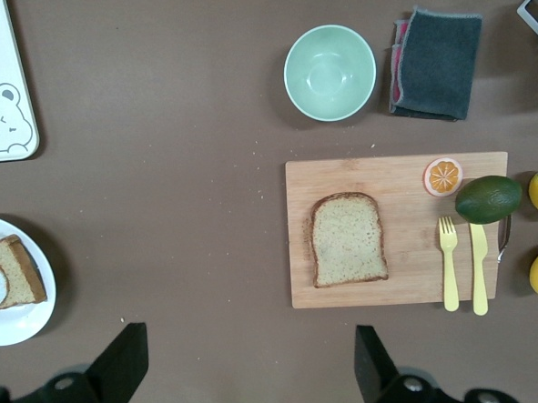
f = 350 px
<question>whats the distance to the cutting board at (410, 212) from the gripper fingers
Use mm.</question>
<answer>About 433 millimetres straight-line.</answer>
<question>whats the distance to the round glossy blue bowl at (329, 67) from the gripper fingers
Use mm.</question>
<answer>About 423 millimetres straight-line.</answer>
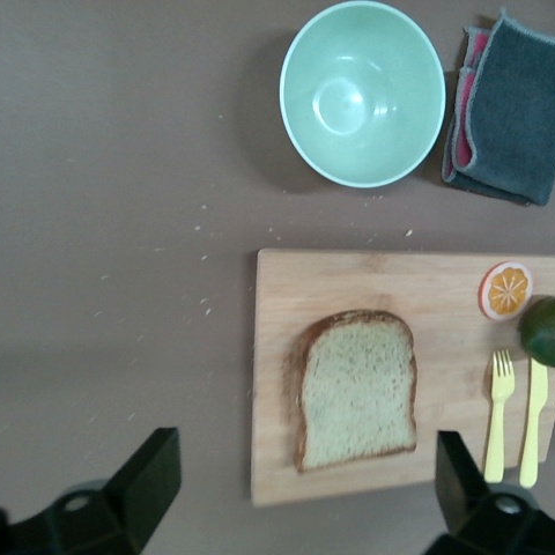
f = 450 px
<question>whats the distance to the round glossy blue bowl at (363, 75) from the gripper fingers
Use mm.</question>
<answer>About 276 millimetres straight-line.</answer>
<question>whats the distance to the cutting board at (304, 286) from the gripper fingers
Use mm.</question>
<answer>About 216 millimetres straight-line.</answer>
